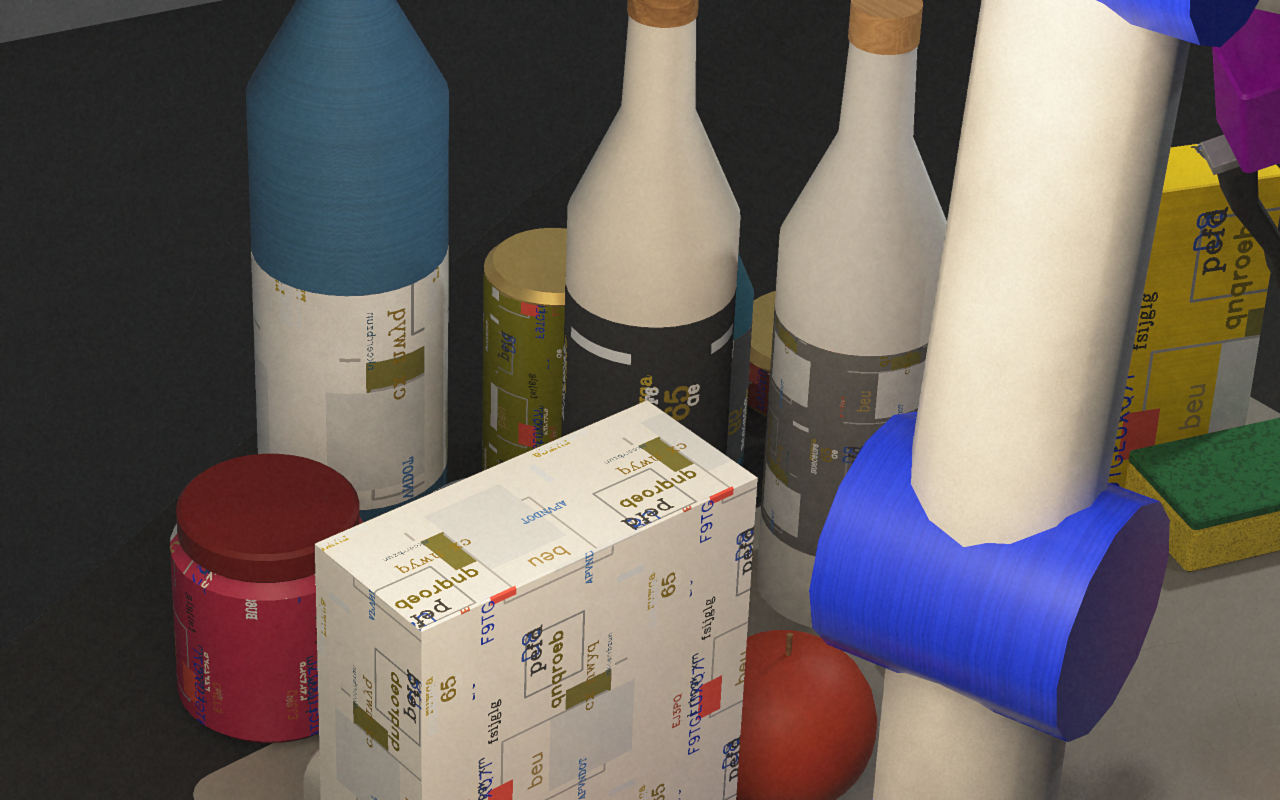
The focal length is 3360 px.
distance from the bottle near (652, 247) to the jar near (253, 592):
0.22 m.
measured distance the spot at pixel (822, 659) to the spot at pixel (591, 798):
0.15 m.
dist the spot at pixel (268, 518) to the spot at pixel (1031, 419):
0.39 m.
